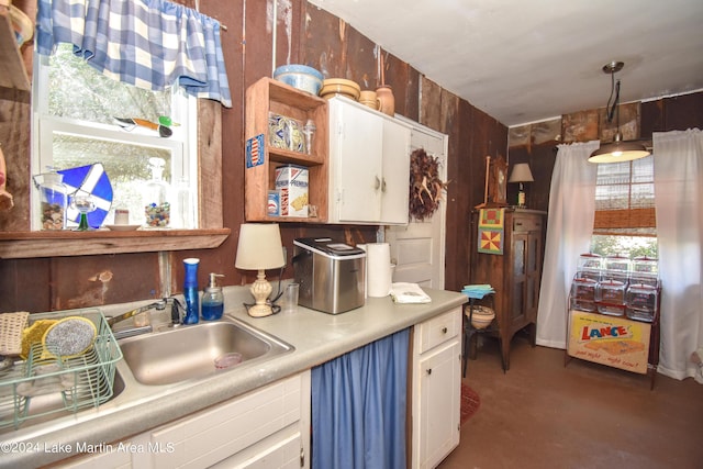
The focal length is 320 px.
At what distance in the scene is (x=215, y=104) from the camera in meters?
1.38

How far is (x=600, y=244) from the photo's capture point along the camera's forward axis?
3273mm

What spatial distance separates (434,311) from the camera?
151 cm

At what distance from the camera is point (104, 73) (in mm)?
1131

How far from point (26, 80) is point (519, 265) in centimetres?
339

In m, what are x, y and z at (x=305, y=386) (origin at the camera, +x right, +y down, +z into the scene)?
(-0.14, 0.48, 1.02)

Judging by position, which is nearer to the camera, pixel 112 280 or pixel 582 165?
pixel 112 280

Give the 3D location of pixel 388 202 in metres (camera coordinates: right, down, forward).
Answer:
(0.21, -0.18, 1.85)

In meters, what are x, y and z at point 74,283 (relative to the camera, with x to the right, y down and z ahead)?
(-0.95, 0.17, 1.09)

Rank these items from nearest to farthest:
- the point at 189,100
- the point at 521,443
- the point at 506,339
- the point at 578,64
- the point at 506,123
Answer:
the point at 189,100 < the point at 521,443 < the point at 578,64 < the point at 506,339 < the point at 506,123

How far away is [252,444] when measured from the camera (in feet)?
2.87

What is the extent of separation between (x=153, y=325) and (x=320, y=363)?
668 millimetres

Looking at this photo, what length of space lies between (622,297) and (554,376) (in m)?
0.92

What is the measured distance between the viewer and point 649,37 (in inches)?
79.2

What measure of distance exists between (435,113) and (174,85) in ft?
6.78

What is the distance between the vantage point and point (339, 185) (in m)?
1.55

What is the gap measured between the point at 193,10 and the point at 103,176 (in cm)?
77

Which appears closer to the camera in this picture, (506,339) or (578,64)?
(578,64)

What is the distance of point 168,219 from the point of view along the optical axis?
4.43 ft

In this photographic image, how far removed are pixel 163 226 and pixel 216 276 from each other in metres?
0.30

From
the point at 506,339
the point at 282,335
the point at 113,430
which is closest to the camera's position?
the point at 113,430

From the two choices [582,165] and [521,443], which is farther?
[582,165]

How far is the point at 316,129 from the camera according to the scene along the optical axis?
5.20 feet
